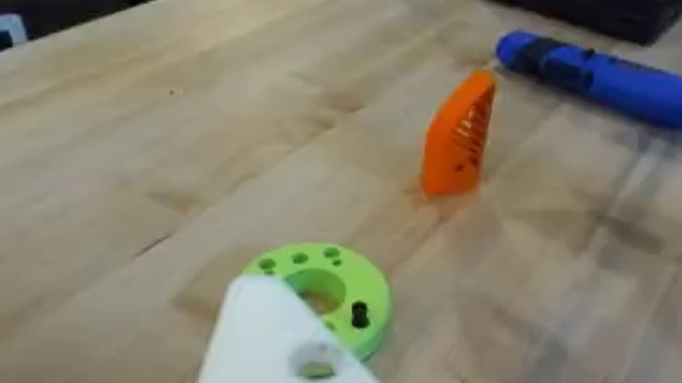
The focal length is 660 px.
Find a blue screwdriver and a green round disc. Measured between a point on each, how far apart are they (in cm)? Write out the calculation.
Blue screwdriver: pixel (609, 79), depth ~ 60.1 cm
Green round disc: pixel (323, 289), depth ~ 39.1 cm
Gap in the image plane ~ 28.6 cm
Depth gap = 60.1 - 39.1 = 21.0 cm
Total distance = sqrt(gap in the image plane**2 + depth gap**2) = sqrt(28.6**2 + 21.0**2) = 35.5 cm
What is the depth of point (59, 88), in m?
0.572
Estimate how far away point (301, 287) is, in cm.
38.9
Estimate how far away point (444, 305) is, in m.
0.401
